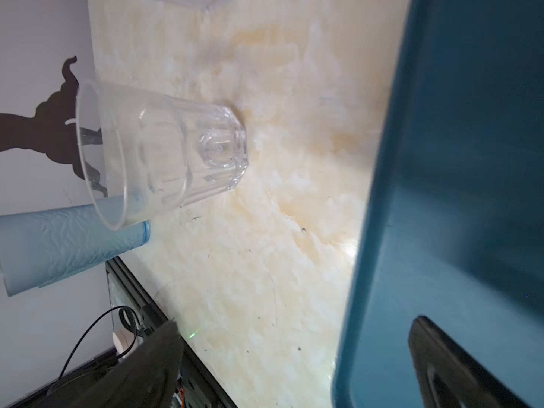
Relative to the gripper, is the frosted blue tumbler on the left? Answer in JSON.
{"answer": true}

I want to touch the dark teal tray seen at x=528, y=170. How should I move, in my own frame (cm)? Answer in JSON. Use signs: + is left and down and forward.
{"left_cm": -8.7, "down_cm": -5.2, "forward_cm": 2.7}

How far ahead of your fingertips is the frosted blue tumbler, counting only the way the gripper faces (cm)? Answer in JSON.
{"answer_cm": 16.3}

